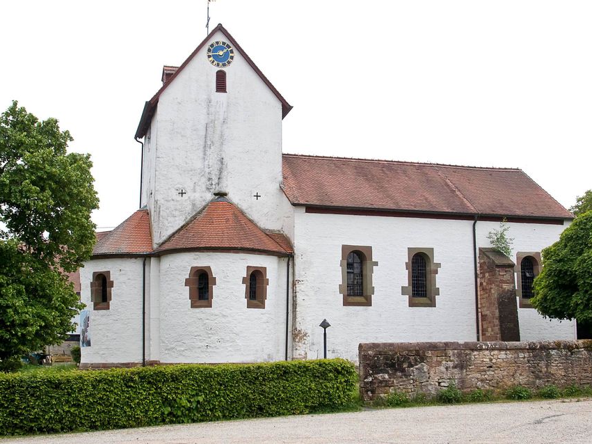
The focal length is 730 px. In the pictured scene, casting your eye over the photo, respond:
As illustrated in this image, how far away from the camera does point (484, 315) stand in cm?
3056

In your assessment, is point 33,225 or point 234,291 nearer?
point 33,225

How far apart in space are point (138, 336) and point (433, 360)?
12.3m

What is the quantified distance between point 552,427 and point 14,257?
1511 centimetres

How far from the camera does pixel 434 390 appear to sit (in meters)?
20.1

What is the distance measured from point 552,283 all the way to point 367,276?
7141mm

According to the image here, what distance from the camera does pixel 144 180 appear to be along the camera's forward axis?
3317 centimetres

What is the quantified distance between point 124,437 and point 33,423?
2393 mm

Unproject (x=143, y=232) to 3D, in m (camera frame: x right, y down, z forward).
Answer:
(-6.05, 0.43, 28.91)

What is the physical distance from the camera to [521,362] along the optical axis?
21031 millimetres

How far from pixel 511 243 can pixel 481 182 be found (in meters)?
4.14

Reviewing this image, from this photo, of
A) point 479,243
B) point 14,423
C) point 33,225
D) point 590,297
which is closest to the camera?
point 14,423

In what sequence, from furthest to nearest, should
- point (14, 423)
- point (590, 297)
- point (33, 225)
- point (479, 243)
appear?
point (479, 243), point (590, 297), point (33, 225), point (14, 423)

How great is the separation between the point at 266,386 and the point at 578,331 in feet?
65.0

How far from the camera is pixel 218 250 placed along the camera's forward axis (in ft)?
86.5

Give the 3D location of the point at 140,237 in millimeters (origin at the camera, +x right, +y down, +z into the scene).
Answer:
(-6122, 615, 28608)

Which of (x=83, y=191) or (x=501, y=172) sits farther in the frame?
(x=501, y=172)

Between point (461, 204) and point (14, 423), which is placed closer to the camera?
point (14, 423)

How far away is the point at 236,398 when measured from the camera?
18191 mm

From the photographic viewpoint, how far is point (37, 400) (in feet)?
54.1

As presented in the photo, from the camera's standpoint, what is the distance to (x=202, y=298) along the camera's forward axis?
26305 millimetres

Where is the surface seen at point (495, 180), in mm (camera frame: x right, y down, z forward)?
(9764, -2024, 35571)

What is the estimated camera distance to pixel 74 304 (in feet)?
74.6
